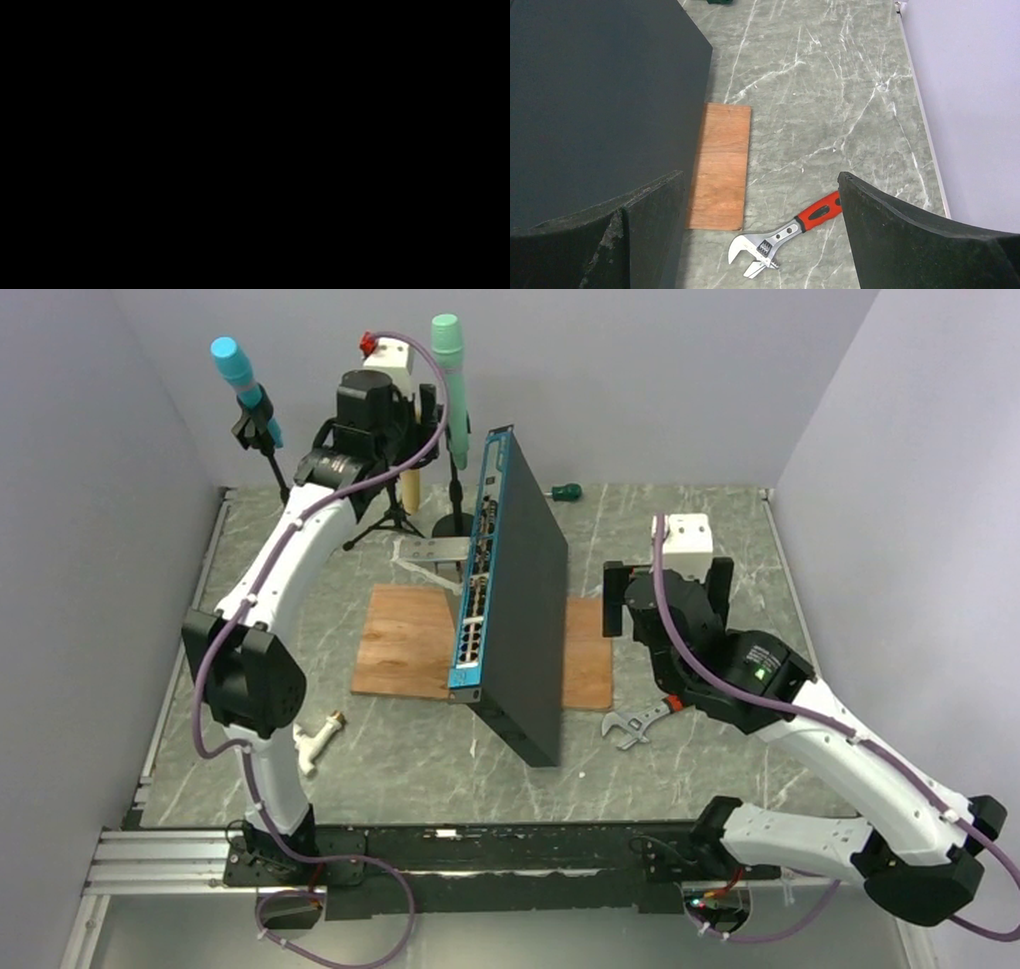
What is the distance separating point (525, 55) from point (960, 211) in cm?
64.3

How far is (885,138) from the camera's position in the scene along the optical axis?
1.667 feet

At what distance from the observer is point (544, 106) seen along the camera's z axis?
21.7cm

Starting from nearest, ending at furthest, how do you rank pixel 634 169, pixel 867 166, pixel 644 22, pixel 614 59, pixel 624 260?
pixel 624 260 < pixel 614 59 < pixel 634 169 < pixel 644 22 < pixel 867 166

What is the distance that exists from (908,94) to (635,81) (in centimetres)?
51.2

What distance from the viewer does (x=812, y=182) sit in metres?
0.465

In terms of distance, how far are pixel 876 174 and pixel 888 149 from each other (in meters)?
0.056

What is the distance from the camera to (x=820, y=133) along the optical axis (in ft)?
1.629

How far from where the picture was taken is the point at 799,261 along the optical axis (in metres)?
0.420

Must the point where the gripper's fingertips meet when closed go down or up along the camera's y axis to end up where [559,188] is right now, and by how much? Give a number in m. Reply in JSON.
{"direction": "down", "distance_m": 0.020}

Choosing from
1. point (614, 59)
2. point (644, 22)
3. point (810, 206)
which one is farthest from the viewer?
point (810, 206)

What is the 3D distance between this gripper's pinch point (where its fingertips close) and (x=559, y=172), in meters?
0.194

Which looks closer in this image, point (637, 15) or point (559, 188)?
point (559, 188)

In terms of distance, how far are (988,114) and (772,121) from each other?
36.3cm

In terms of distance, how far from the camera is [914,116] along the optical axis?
0.530 m

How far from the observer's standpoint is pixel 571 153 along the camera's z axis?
0.775 ft

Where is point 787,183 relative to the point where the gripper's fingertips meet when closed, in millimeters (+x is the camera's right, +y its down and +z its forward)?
(37, 52, 310)

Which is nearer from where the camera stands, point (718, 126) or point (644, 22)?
point (644, 22)

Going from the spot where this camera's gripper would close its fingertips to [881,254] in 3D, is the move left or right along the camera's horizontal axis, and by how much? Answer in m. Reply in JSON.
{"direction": "right", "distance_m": 0.044}

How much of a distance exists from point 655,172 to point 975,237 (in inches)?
13.63

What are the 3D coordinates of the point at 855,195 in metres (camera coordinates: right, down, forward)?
(0.039, 0.023, 0.117)

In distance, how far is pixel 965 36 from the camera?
0.473 metres

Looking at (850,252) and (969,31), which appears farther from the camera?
(969,31)

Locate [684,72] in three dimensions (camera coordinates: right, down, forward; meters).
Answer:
(-0.134, -0.111, 0.409)

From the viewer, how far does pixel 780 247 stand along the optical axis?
0.424m

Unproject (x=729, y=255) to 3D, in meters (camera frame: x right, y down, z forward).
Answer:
(-0.061, 0.172, 0.400)
